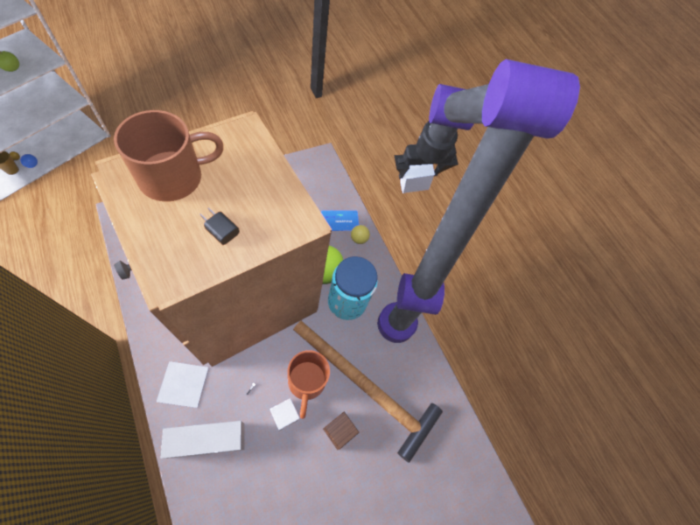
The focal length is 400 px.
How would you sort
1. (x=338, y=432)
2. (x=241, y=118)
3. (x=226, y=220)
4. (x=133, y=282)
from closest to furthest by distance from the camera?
(x=226, y=220) < (x=241, y=118) < (x=338, y=432) < (x=133, y=282)

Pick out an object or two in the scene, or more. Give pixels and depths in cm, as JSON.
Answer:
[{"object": "block", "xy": [202, 439], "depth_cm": 64.5}, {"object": "ball", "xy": [360, 234], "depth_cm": 87.0}, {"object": "hammer", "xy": [376, 394], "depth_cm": 74.3}, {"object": "cube", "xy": [340, 430], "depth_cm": 69.0}]

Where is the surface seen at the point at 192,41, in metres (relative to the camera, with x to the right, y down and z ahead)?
(-0.889, -1.250, 2.267)

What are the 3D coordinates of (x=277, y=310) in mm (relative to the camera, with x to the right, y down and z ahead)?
(-122, 81, 679)

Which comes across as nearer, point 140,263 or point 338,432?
point 140,263

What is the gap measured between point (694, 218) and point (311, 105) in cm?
216.7

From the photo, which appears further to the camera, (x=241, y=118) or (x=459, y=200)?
(x=241, y=118)

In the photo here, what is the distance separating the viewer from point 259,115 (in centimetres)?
209.5

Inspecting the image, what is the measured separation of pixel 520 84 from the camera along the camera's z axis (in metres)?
0.355

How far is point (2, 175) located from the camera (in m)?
1.752

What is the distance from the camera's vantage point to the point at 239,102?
211.4cm

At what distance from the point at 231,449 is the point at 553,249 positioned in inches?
71.34

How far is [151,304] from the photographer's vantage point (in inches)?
18.37

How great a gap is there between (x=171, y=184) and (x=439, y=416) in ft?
1.984

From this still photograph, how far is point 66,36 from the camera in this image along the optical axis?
216.0 cm

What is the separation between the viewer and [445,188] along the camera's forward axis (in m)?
2.043

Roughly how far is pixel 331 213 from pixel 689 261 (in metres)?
2.099

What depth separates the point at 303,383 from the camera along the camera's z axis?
755 millimetres
